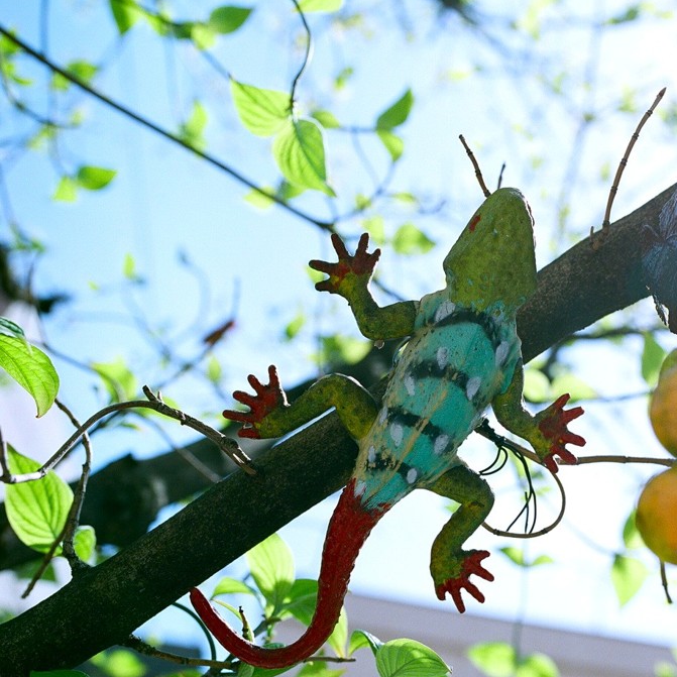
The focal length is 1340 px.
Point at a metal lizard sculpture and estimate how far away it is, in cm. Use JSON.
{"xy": [418, 408], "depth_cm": 74.8}
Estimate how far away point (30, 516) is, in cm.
97.5
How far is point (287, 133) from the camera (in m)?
1.033
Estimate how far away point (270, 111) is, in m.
1.024
